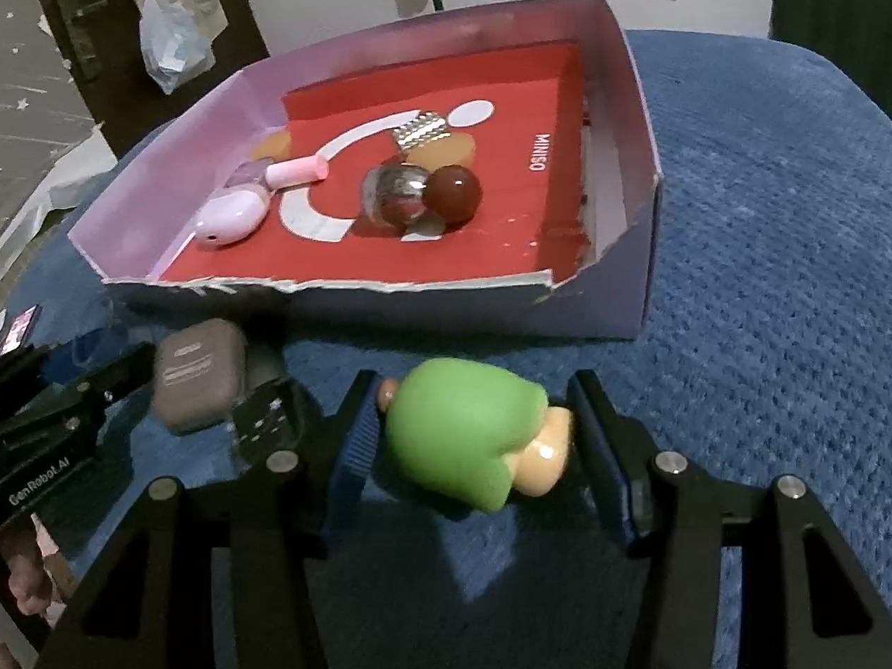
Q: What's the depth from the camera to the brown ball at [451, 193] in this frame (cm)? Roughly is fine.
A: 19
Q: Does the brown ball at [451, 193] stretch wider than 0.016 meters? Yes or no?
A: yes
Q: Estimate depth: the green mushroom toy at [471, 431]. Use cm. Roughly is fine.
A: 9
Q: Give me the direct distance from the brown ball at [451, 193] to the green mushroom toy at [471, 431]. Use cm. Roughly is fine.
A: 12
